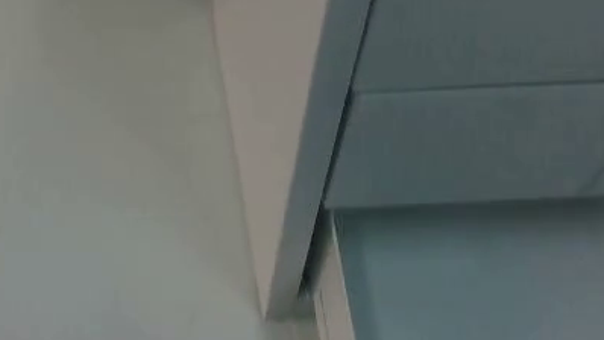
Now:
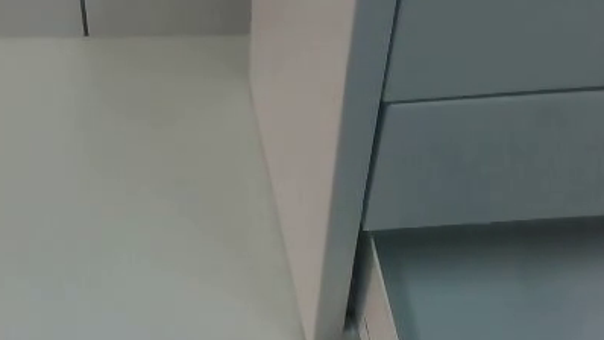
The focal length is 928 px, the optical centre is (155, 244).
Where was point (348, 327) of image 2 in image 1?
[303, 291]
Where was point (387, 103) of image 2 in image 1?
[356, 93]
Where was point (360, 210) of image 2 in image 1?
[322, 186]
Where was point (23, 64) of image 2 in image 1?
out of view
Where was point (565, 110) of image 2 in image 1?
[536, 103]
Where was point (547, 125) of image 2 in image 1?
[516, 116]
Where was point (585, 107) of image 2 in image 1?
[556, 100]
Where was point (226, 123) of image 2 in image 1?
[188, 58]
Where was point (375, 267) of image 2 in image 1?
[333, 245]
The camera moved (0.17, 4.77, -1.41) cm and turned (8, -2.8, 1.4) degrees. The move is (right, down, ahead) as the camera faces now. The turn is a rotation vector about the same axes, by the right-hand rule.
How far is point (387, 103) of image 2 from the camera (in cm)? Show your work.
Match in image 1: (356, 93)
Lens distortion: small
Corrected for the turn = (356, 93) rotated by (-8, 2.8, -1.4) degrees = (399, 218)
Shift in y = 218 - 103 = 115 px
Pixels from centre = 218 - 244 = -26 px
Depth = (focal length * move down - pixels from centre * move ahead) / shift = (928 * 4.77 - (-26) * (-1.41)) / 115 = (4426.56 - 36.66) / 115 = 4389.9 / 115 = 38.2 cm
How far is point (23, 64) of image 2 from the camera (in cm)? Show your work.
Match in image 1: out of view, so can't triangulate
Estimated depth ≈ 71.7 cm
